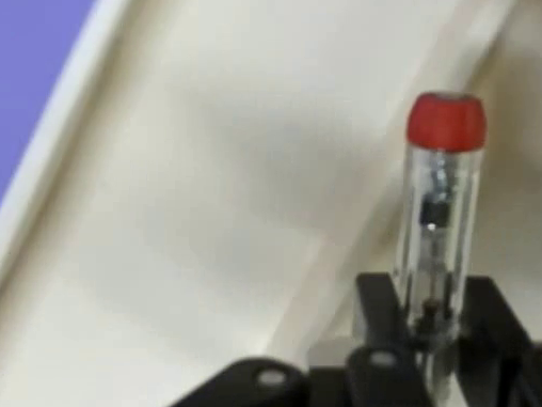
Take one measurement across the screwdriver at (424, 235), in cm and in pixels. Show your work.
Real span ≈ 1.4 cm
Opposite edges: (399, 233), (471, 241)
Span in the image = √((471 − 399)² + (241 − 233)²) = 72 px
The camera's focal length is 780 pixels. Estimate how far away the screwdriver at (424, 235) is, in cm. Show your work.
Distance = focal length × real span / span in the image = 780 × 1.4 / 72 = 15.2 cm
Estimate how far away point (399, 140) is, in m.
0.231
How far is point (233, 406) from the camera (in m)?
0.113
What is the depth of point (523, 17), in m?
0.227
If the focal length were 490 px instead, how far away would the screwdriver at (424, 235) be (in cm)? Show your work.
Distance = focal length × real span / span in the image = 490 × 1.4 / 72 = 9.5 cm
